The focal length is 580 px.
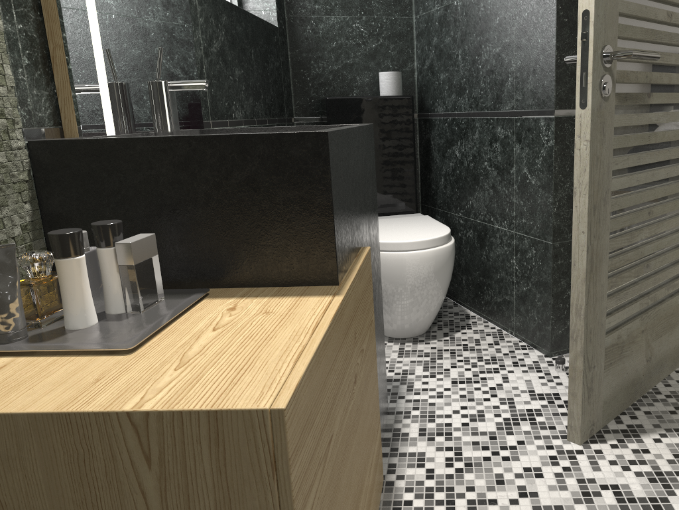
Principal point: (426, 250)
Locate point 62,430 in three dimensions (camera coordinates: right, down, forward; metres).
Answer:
(-0.46, 0.23, 0.74)

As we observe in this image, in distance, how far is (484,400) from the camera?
2.23 m

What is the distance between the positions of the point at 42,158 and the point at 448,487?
134cm

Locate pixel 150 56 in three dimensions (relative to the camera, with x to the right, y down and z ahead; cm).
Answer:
(-76, -54, 160)

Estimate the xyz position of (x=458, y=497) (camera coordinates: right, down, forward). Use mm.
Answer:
(92, 711, 1675)

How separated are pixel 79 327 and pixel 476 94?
7.34ft

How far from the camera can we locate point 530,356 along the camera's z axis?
261cm

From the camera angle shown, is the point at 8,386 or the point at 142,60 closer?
the point at 8,386

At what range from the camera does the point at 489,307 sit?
3030 mm

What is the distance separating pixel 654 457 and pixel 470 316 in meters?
1.43

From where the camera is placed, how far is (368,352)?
149 cm

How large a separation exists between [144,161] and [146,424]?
25.3 inches

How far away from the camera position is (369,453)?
4.78 feet

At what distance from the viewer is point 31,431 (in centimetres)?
74

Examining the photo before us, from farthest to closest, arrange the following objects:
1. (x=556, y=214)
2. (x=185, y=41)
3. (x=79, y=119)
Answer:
(x=556, y=214) > (x=185, y=41) > (x=79, y=119)

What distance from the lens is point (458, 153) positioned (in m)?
3.12

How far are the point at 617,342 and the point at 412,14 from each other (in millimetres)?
2318

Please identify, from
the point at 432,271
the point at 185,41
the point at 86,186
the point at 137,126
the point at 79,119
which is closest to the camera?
the point at 86,186

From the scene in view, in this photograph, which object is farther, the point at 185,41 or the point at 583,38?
the point at 185,41

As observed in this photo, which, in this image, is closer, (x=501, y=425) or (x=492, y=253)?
(x=501, y=425)

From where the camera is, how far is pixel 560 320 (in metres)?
2.57

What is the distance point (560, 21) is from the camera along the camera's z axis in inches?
89.3

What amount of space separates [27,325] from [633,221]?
6347 mm
